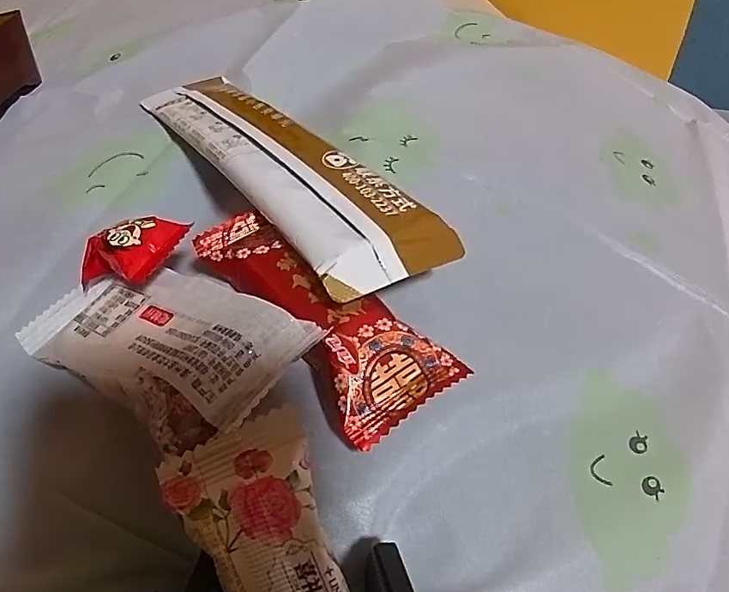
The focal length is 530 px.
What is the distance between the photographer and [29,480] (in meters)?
0.116

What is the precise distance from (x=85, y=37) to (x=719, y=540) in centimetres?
43.2

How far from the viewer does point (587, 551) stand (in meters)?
0.119

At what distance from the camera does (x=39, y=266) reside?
0.166 metres

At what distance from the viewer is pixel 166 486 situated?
9.8 centimetres

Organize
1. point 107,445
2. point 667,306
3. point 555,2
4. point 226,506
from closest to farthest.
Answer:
1. point 226,506
2. point 107,445
3. point 667,306
4. point 555,2

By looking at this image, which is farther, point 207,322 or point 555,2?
point 555,2

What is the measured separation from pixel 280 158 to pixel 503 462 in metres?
0.115

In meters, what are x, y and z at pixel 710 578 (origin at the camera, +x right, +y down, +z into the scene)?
(0.108, 0.075, 0.117)

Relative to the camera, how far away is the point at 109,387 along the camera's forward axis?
0.407 ft

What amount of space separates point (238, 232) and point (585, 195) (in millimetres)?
147

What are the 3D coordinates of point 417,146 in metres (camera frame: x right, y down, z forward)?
(0.023, -0.064, 0.216)

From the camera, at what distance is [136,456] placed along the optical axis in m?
0.124

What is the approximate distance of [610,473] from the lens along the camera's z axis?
0.135 metres

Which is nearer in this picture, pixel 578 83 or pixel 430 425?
pixel 430 425

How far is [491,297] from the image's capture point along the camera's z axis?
169 mm

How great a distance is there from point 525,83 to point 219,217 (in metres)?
0.184

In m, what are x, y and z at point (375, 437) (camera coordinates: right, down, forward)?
(0.003, 0.034, 0.124)

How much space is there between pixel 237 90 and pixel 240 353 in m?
0.149

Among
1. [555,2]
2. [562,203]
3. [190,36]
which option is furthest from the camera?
[555,2]

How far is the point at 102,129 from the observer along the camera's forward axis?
0.715ft

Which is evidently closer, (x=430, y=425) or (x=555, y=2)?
(x=430, y=425)

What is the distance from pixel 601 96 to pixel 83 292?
0.931 ft
